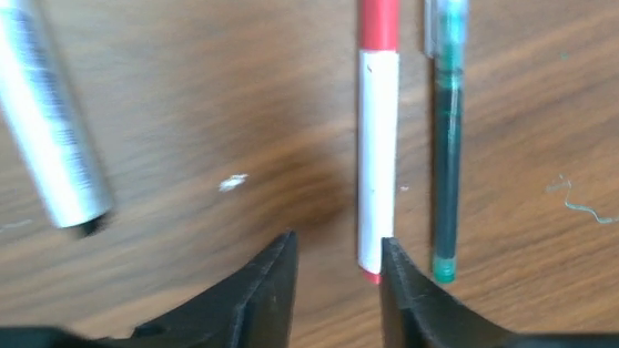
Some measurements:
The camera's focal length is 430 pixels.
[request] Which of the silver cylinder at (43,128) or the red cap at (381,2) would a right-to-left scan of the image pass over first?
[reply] The red cap
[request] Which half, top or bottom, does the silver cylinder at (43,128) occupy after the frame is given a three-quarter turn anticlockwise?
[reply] Top
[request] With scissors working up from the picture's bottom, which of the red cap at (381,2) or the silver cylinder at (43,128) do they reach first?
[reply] The silver cylinder
